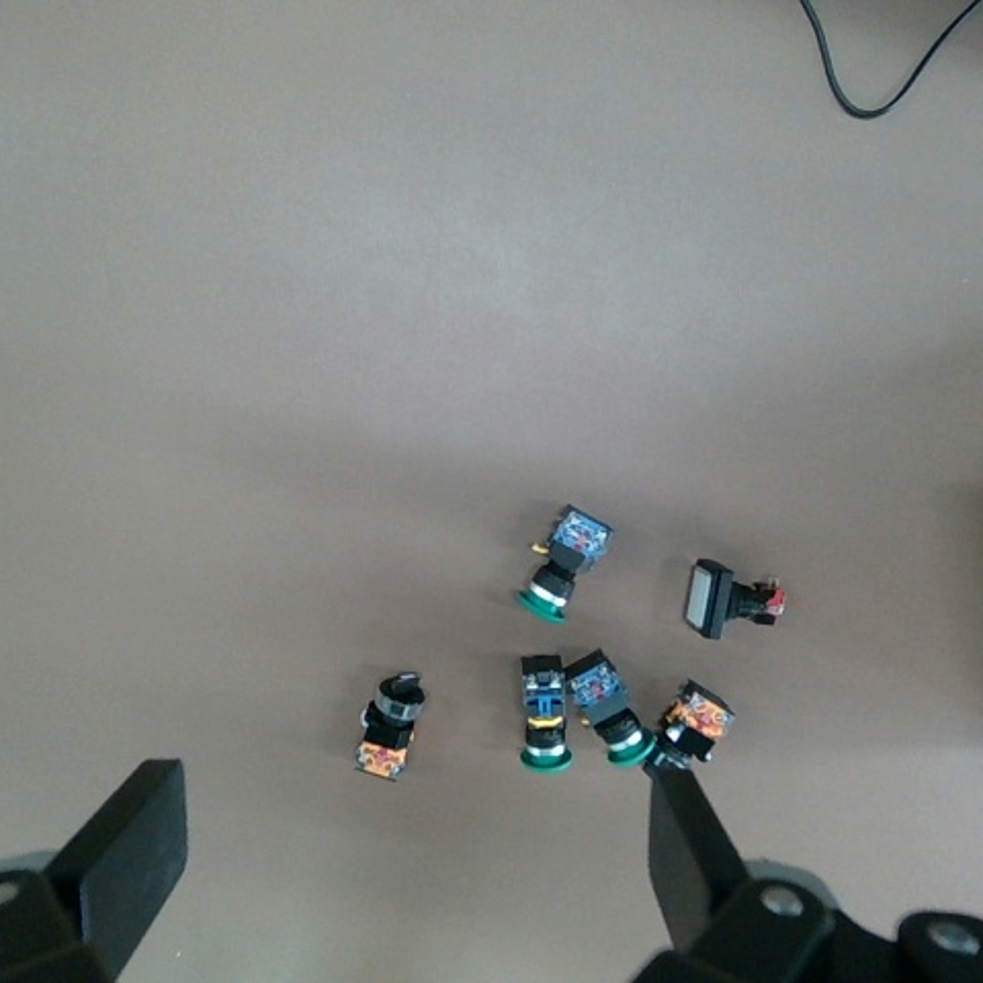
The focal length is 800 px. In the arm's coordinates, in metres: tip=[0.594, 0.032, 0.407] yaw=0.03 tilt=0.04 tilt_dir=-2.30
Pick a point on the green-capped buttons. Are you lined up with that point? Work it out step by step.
Green-capped buttons: at (543, 707)
Where the gripper would land: (473, 495)
Error right in the image ≈ 0.048 m
Error up in the image ≈ -0.147 m
Image right, in the arm's axes = (cos(yaw), sin(yaw)) = (cos(0.03), sin(0.03)) = (1.000, 0.030)
Image up, in the arm's axes = (-sin(yaw), cos(yaw)) = (-0.030, 1.000)
Move = error right * image right + error up * image up = 0.048 * (1.000, 0.030) + (-0.147) * (-0.030, 1.000) = (0.052, -0.146) m
New position = tip + move = (0.594, 0.032) + (0.052, -0.146) = (0.646, -0.114) m
Distance to move = sqrt(0.052^2 + (-0.146)^2) = 0.155 m
Lined up (within 0.02 m)? 0.155 >= 0.02, so no
